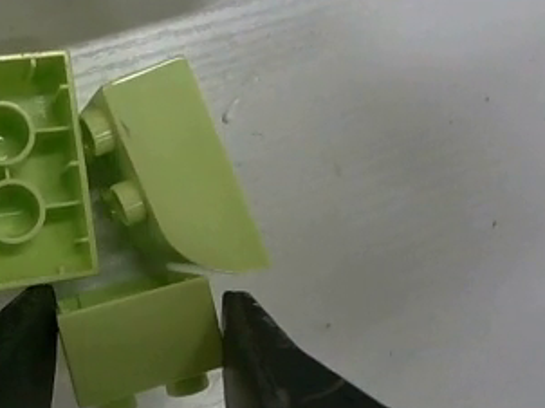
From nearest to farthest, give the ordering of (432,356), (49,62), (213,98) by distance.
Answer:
(49,62)
(213,98)
(432,356)

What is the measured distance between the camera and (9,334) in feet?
0.356

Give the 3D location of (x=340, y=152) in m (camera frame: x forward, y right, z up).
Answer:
(0.192, 0.017, 0.013)

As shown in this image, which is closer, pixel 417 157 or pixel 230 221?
pixel 230 221

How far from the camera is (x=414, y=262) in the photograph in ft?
0.652

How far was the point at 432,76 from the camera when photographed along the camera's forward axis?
8.03 inches

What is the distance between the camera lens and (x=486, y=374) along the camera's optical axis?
206 millimetres

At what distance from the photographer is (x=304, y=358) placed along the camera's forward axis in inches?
4.15

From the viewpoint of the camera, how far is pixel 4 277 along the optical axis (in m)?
0.137

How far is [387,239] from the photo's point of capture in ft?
0.643

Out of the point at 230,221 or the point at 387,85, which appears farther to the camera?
the point at 387,85

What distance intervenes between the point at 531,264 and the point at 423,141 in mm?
49

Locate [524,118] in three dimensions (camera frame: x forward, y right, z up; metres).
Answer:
(0.215, 0.072, 0.025)

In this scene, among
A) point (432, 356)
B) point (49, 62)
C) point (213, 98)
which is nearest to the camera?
point (49, 62)

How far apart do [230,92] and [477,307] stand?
9.3 centimetres

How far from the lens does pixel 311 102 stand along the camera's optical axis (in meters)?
0.189

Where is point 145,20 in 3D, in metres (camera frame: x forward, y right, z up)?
(0.173, -0.031, 0.045)

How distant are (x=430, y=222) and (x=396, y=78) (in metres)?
0.041

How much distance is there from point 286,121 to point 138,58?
0.041 meters

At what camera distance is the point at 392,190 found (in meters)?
0.197

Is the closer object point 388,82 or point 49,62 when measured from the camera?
point 49,62

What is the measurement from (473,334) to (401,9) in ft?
0.303
